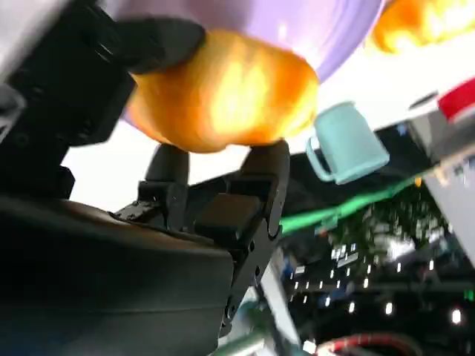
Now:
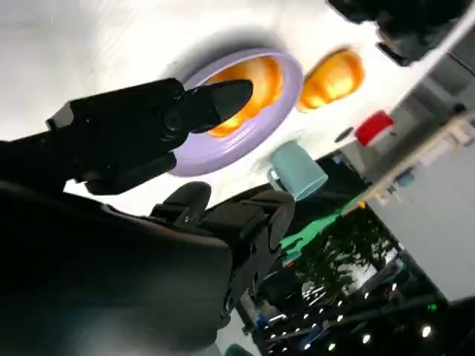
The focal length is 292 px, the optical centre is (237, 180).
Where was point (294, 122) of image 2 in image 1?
[354, 73]
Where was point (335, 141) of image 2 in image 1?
[409, 107]
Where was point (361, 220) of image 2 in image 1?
[411, 196]
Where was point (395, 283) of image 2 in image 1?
[432, 263]
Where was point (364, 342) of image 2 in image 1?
[386, 312]
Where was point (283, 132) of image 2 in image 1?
[337, 86]
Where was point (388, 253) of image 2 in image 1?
[434, 232]
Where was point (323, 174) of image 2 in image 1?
[381, 153]
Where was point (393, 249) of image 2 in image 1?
[441, 230]
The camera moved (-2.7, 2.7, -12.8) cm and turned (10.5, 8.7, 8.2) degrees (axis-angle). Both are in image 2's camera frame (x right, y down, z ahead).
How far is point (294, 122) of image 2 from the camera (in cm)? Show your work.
Same point in image 1: (354, 73)
Lens distortion: small
Without the rotation = (354, 73) rotated by (-10.5, -8.7, -8.2) degrees = (290, 123)
Disparity in x = 290 - 294 = -4 px, too small to triangulate
Depth ≈ 49.6 cm
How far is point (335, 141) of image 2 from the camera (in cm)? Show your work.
Same point in image 1: (409, 107)
Lens distortion: small
Without the rotation = (409, 107) rotated by (-10.5, -8.7, -8.2) degrees = (342, 147)
Disparity in x = 342 - 335 = 7 px, too small to triangulate
Depth ≈ 73.3 cm
